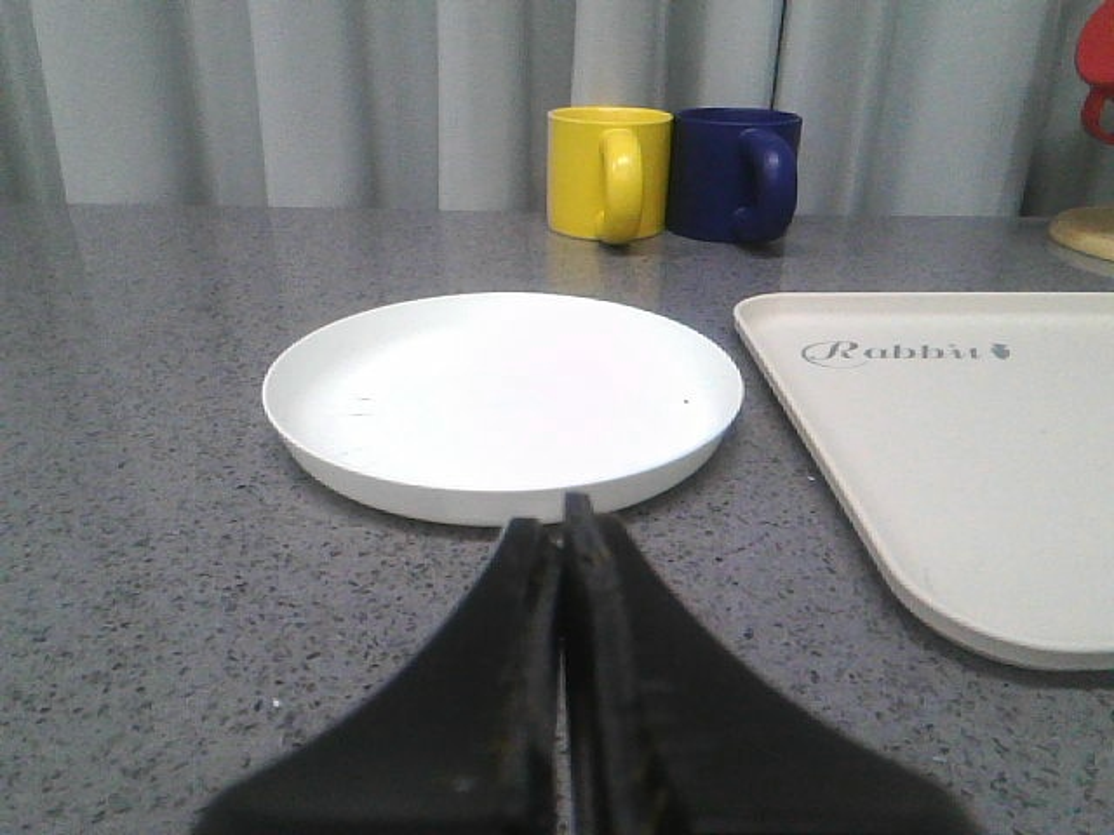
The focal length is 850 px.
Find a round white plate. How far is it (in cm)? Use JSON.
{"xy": [502, 397], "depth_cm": 35.8}
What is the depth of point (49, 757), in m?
0.187
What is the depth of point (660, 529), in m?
0.271
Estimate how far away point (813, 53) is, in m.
0.619
